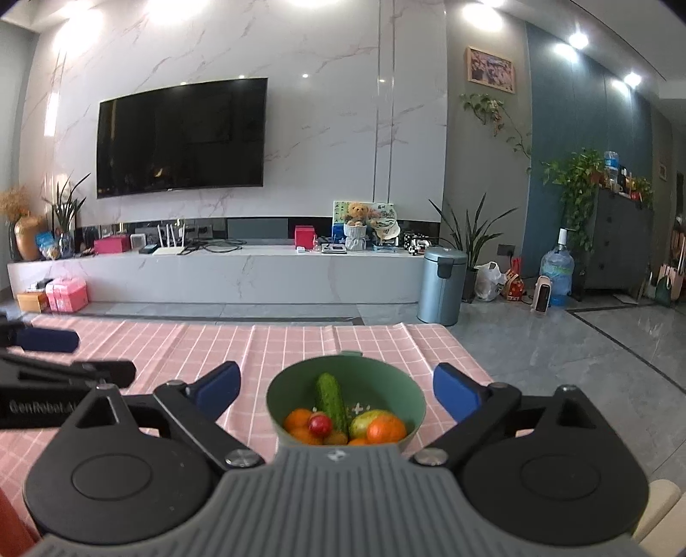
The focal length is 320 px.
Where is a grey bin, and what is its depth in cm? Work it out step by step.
Pixel: (441, 284)
Edge pixels: (421, 282), (463, 287)
Apparent size = √((463 − 421)² + (287 − 282)²) = 42 px
True size ≈ 22.6 cm
Depth = focal length × true size ÷ apparent size = 320 × 22.6 ÷ 42 = 172.2 cm
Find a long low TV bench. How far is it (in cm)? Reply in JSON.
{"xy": [214, 274], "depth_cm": 175.1}
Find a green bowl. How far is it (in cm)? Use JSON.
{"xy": [347, 364], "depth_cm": 44.9}
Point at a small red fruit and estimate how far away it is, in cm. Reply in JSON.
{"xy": [319, 423], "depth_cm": 32.5}
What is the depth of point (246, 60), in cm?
155.5
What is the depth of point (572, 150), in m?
1.947
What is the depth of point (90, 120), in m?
1.493
